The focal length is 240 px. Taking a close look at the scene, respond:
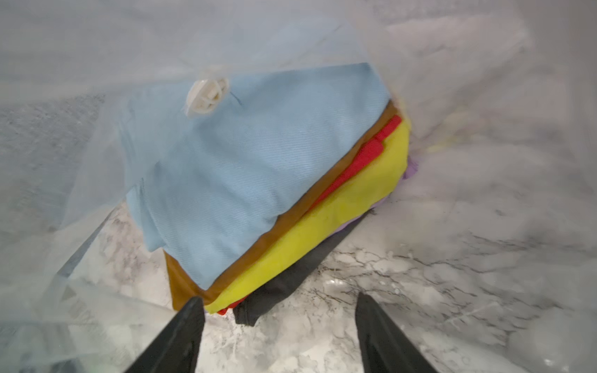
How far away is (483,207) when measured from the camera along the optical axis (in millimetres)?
252

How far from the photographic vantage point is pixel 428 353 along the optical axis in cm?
22.1

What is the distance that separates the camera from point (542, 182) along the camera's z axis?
0.242 metres

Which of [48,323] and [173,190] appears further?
[48,323]

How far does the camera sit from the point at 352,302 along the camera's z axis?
261 mm

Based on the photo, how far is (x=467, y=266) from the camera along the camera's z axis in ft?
0.778

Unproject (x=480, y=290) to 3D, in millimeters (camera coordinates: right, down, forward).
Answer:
(161, 85, 226)

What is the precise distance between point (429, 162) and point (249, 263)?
9.30 inches

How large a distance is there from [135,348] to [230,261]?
0.301 metres

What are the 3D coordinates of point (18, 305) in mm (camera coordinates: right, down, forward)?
(-625, 249, 484)

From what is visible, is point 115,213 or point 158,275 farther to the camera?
point 115,213

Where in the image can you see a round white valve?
[206,95]

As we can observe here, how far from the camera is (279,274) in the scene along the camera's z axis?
0.793 feet

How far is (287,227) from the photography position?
0.653 ft

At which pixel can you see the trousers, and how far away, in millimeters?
[243,162], 183 millimeters

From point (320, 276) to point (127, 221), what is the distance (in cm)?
45.6

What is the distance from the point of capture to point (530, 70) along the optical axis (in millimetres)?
303

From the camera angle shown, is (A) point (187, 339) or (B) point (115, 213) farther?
(B) point (115, 213)

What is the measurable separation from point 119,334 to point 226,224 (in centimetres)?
35.6
